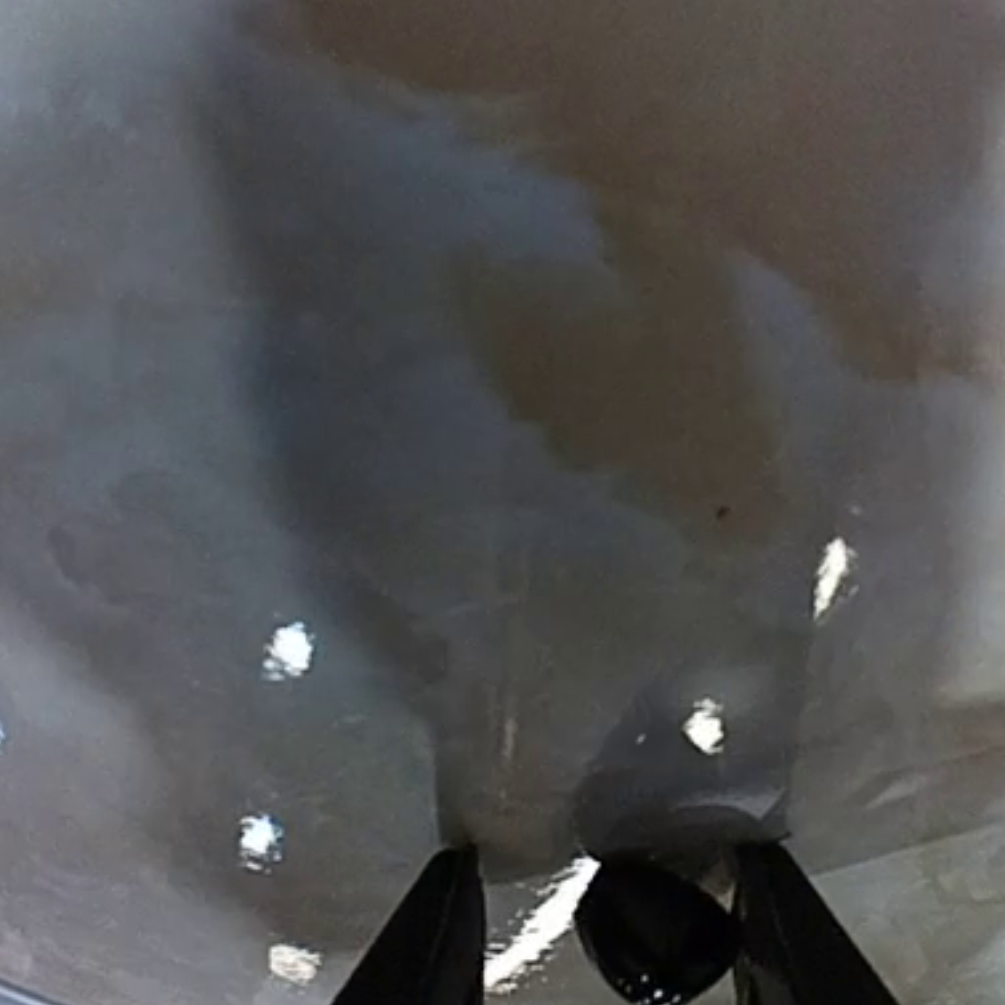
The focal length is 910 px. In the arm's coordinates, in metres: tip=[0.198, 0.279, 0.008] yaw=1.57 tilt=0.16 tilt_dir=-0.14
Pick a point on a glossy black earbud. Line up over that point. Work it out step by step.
Glossy black earbud: at (652, 934)
Spot straight below the gripper: (607, 889)
Gap right in the picture: about 0.005 m
Gap up in the picture: about 0.002 m
Picture right, in the arm's axes = (cos(yaw), sin(yaw)) = (cos(1.57), sin(1.57)) = (0.001, 1.000)
Picture up, in the arm's axes = (-sin(yaw), cos(yaw)) = (-1.000, 0.001)
Move = gap right * picture right + gap up * picture up = 0.005 * (0.001, 1.000) + 0.002 * (-1.000, 0.001) = (-0.002, 0.005) m
New position = tip + move = (0.198, 0.279) + (-0.002, 0.005) = (0.196, 0.284) m
Distance to move = sqrt((-0.002)^2 + 0.005^2) = 0.005 m
Already lined up (within 0.02 m)? 0.005 < 0.02, so yes
